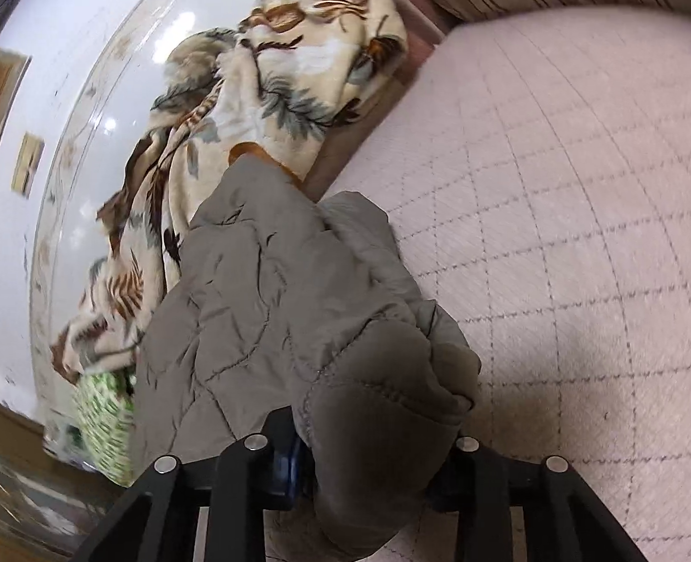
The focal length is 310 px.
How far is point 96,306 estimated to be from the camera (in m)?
0.523

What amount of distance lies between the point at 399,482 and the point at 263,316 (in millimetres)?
126

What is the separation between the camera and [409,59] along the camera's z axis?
35.7 cm

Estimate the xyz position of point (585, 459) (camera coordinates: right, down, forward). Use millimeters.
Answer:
(93, 67, 76)

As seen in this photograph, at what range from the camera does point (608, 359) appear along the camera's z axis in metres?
0.086

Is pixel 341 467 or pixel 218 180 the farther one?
pixel 218 180

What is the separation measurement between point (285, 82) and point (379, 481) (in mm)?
416

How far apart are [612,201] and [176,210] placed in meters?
0.496

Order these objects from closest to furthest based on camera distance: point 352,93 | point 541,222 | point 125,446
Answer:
point 541,222 → point 352,93 → point 125,446

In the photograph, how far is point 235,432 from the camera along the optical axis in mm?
141

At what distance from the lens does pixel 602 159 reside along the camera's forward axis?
115 mm

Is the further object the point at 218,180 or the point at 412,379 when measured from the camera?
the point at 218,180

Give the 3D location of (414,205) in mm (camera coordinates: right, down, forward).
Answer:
(53, -59, 231)

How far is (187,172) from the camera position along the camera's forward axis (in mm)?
404

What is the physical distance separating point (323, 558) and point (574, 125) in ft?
0.853

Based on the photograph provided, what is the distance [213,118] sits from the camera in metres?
0.375

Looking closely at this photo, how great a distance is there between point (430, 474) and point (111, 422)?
0.679 metres

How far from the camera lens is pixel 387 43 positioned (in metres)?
0.294

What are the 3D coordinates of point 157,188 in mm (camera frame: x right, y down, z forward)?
(-299, -151, 409)

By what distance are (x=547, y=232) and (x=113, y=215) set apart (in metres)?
0.686

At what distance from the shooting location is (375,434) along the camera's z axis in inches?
2.66

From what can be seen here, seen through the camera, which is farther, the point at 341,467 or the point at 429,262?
the point at 429,262

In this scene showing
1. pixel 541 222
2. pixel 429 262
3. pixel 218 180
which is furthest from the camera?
pixel 218 180
